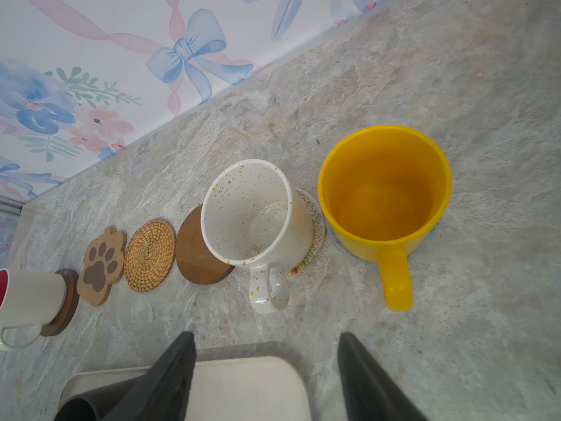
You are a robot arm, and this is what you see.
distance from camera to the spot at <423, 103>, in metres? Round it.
0.28 m.
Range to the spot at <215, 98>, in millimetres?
437 mm.
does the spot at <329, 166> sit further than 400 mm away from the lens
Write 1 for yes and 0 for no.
0
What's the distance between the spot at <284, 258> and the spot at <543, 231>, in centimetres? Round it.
21 cm.
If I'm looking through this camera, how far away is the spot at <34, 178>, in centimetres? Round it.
56 cm.
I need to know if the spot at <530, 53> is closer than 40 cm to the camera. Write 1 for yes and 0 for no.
1
